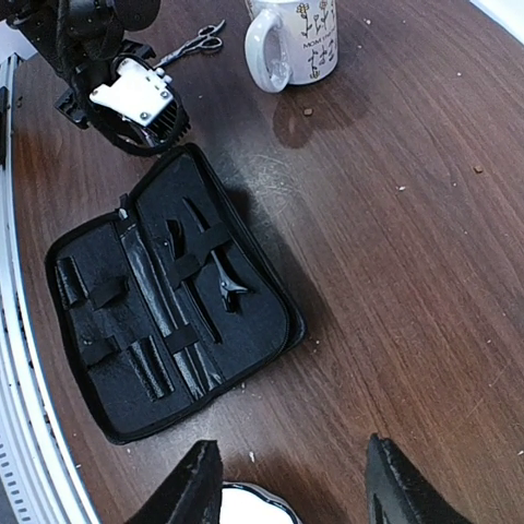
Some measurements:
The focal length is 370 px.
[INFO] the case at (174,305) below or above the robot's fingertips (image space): Above
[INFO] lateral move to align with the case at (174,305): Left by 10.3 centimetres
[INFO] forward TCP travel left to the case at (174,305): 21.2 centimetres
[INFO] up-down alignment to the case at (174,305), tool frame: Down by 7.7 centimetres
